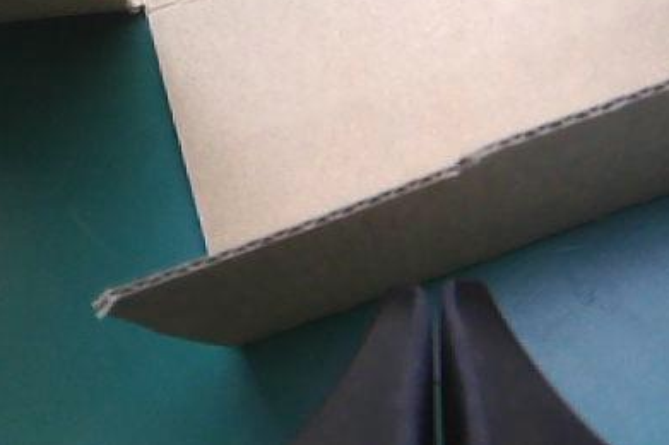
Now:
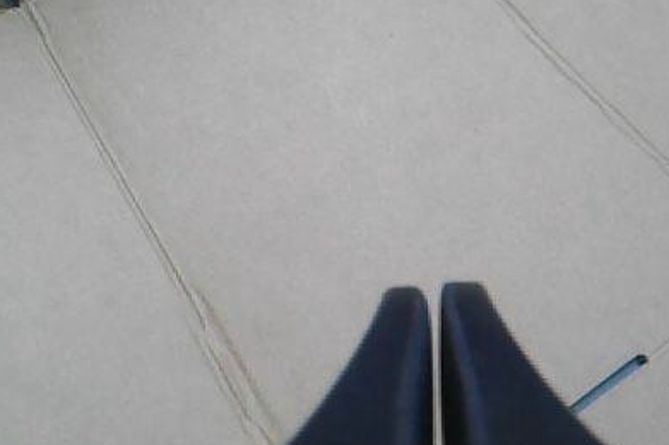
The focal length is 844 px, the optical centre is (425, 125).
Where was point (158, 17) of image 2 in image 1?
out of view
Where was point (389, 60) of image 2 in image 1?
out of view
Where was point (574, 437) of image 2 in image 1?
on the gripper
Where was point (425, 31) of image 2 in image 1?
out of view
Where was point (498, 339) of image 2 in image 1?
on the gripper
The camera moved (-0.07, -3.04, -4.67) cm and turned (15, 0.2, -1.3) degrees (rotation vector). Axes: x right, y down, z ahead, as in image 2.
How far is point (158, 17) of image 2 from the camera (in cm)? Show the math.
Match in image 1: out of view, so can't triangulate
Depth by eye ~ 37.6 cm
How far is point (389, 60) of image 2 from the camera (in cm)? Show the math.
Match in image 1: out of view, so can't triangulate
Depth by eye ~ 36.1 cm
